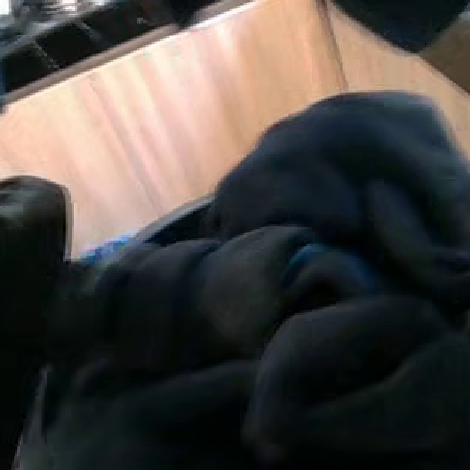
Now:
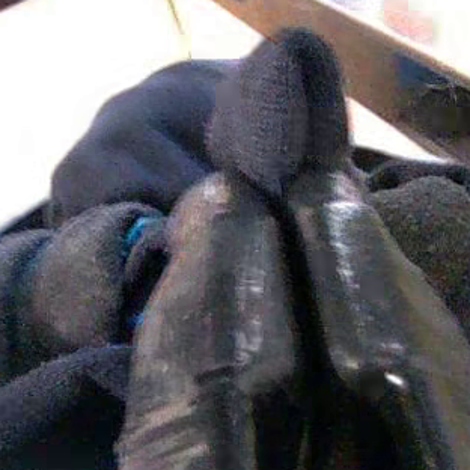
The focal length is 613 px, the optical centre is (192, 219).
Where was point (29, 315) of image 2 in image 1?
[194, 313]
